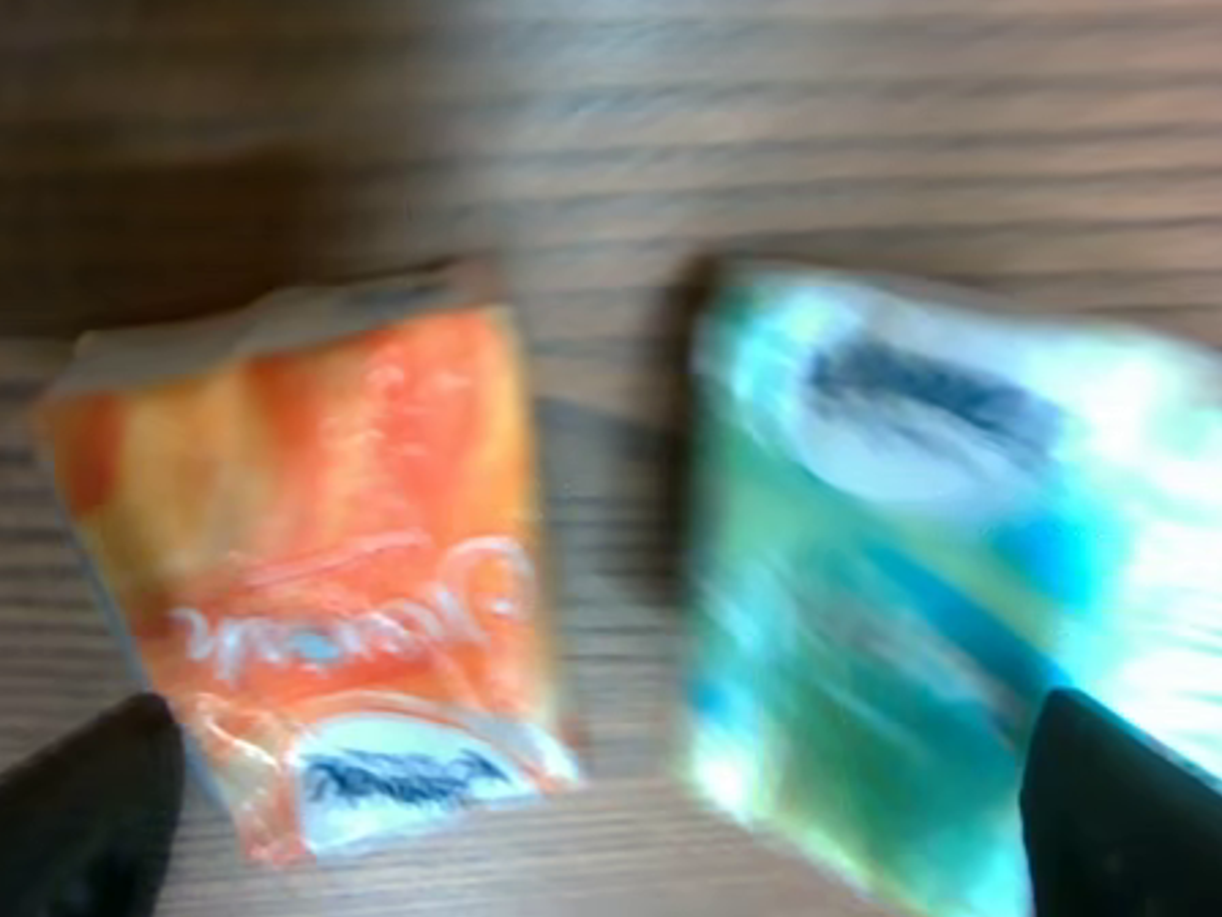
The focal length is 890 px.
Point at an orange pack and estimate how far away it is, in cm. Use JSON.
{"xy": [290, 446], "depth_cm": 9.6}
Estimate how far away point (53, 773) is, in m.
0.07
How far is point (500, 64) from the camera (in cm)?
10.9
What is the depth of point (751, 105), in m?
0.12
